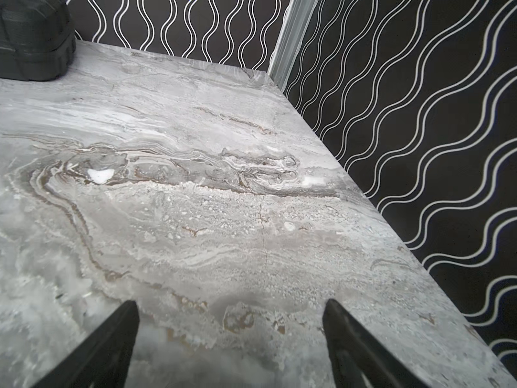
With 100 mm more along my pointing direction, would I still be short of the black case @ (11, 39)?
Yes.
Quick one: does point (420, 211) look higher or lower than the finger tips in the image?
Higher.
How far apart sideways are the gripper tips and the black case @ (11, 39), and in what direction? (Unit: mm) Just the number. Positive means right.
-226
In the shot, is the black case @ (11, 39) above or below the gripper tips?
Above.
